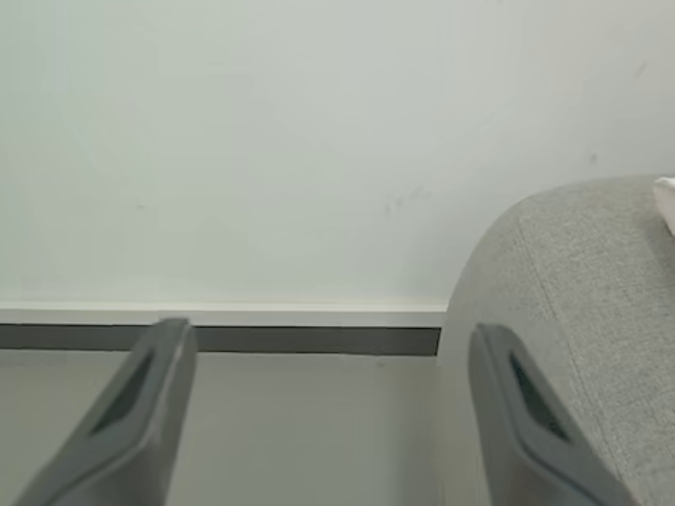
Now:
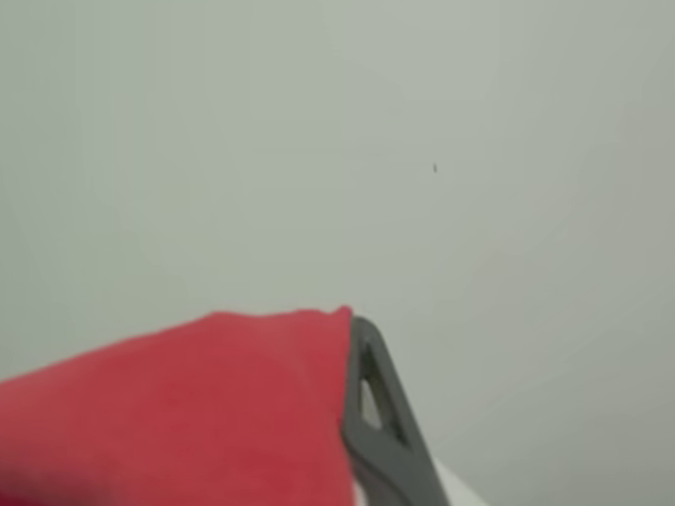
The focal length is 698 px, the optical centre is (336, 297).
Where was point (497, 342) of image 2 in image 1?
out of view
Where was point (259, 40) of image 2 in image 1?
out of view
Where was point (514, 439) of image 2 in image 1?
[563, 97]
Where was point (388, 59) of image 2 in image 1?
out of view
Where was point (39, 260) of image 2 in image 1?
out of view
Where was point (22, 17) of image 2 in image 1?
out of view
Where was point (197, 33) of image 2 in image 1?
out of view
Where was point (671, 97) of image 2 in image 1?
out of view
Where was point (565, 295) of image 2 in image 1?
out of view
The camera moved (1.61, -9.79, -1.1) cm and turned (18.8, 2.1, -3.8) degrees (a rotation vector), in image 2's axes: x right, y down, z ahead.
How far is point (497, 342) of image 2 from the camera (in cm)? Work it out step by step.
Match in image 1: out of view, so can't triangulate
Depth by eye ~ 68.9 cm
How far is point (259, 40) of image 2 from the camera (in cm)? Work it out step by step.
Match in image 1: out of view, so can't triangulate
Depth by eye ~ 63.2 cm
